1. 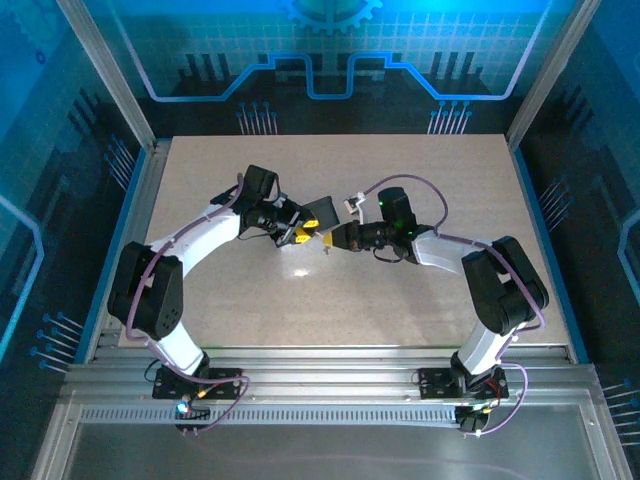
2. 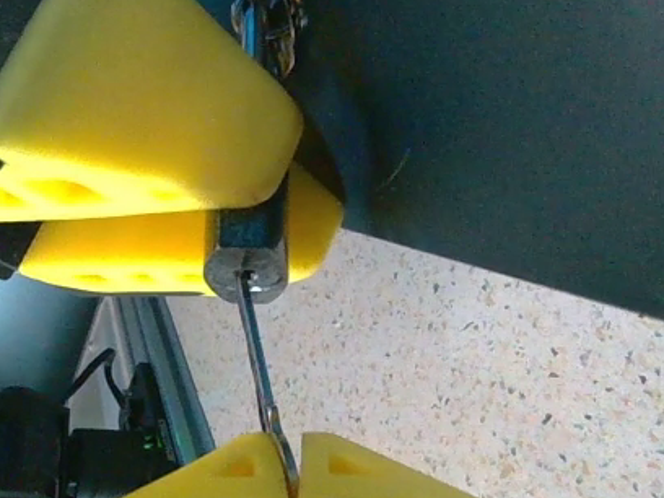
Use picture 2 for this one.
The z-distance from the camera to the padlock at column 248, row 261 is 9 centimetres.
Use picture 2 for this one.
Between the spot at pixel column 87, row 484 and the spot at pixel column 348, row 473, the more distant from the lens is the spot at pixel column 87, row 484.
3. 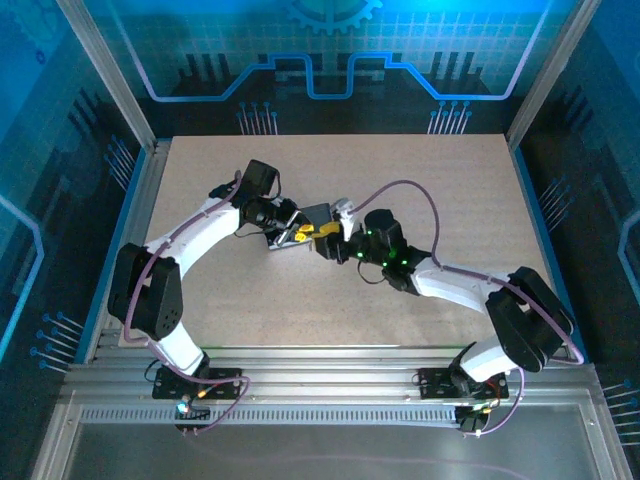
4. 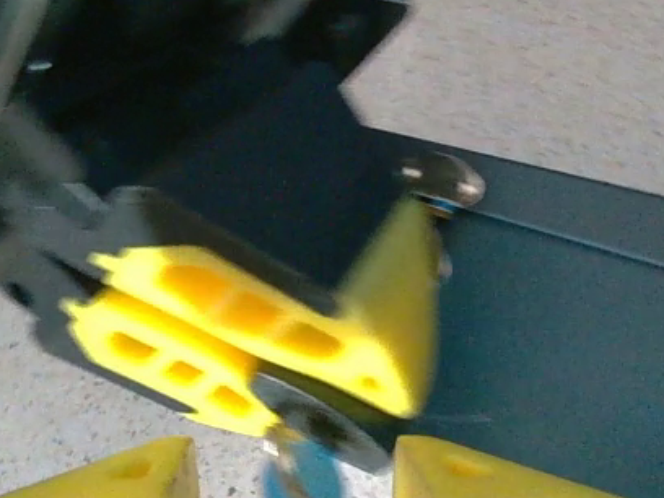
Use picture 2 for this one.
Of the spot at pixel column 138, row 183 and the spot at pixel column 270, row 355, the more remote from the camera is the spot at pixel column 270, row 355.
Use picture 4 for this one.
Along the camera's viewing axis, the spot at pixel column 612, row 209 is 15 centimetres out.
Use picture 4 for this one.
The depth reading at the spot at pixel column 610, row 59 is 41 centimetres.
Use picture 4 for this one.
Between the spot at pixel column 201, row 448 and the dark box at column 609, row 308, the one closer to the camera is the dark box at column 609, row 308.
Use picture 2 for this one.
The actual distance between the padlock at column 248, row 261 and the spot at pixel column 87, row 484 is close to 41 centimetres.
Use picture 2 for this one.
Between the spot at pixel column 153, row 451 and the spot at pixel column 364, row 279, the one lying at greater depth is the spot at pixel column 153, row 451.
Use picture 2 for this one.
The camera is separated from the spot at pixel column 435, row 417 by 26 centimetres.
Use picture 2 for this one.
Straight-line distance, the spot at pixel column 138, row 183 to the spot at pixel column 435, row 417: 20 centimetres.
